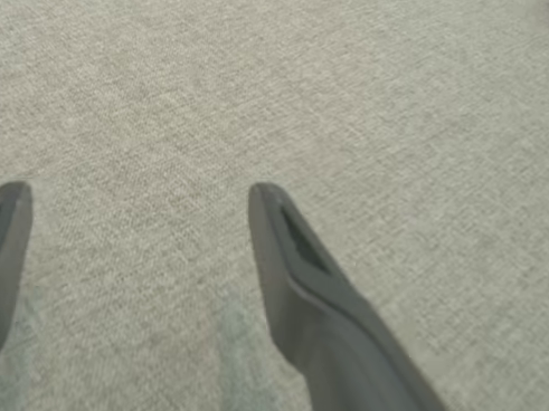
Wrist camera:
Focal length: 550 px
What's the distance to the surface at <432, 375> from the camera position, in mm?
132 millimetres

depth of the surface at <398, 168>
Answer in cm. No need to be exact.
18 centimetres

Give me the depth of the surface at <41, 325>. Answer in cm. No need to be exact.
10 centimetres

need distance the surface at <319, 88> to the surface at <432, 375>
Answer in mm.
101 millimetres

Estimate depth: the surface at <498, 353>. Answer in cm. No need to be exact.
14 centimetres

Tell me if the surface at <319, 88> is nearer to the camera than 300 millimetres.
yes

